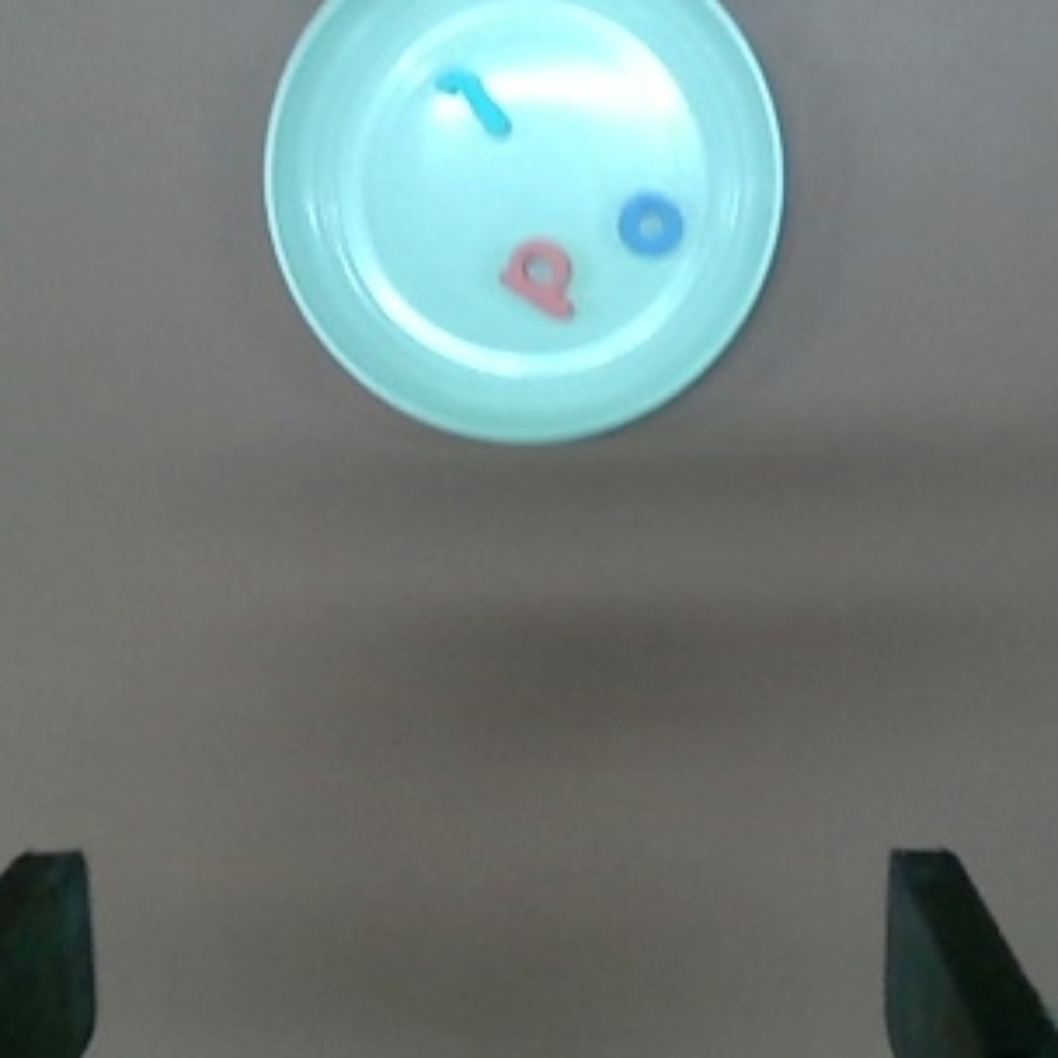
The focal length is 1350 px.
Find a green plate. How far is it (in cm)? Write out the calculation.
Location: (523, 147)
Endpoints: (266, 175), (781, 175)
Apparent size = 781 - 266 = 515 px
Real size ≈ 19.6 cm
Distance from the camera = focal length · real size / apparent size = 1350 · 19.6 / 515 = 51.4 cm
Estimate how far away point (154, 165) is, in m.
0.544
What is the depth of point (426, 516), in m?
0.555
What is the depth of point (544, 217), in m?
0.531
